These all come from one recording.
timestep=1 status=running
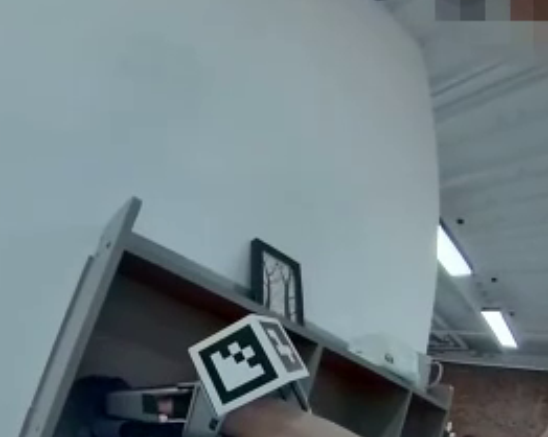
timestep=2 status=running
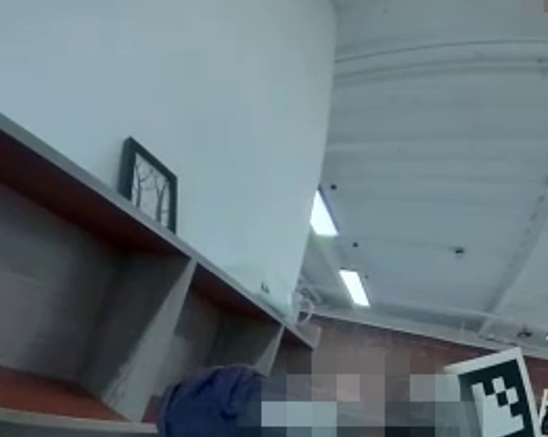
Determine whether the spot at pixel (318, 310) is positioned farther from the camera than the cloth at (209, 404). Yes.
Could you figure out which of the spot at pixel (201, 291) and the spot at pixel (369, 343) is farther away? The spot at pixel (369, 343).
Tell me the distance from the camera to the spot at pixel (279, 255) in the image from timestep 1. 0.601 metres.
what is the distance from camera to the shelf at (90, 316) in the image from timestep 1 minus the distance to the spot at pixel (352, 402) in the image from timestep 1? -0.393 metres.
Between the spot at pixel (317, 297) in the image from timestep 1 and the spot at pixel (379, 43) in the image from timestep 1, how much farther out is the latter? 0.636 metres.
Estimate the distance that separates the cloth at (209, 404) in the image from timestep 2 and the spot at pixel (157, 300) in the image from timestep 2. 0.184 metres.
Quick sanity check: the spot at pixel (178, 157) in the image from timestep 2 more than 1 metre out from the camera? No.
